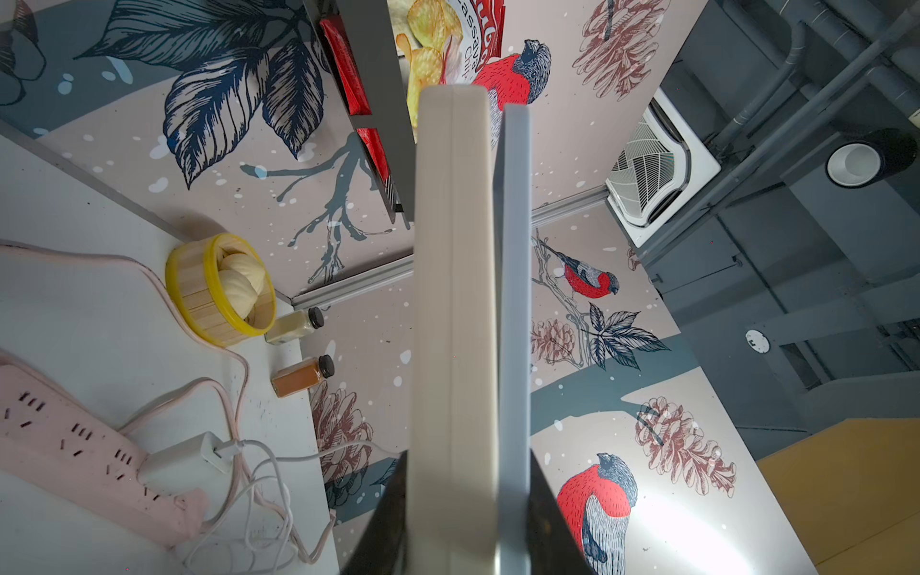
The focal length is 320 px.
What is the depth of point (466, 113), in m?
0.08
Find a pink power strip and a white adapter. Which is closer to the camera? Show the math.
Pink power strip: pixel (103, 464), depth ≈ 27.9 cm
White adapter: pixel (187, 465), depth ≈ 30.7 cm
Comparison: 27.9 < 30.7
Closer: pink power strip
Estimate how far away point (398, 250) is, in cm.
93.3
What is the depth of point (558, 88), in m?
0.61
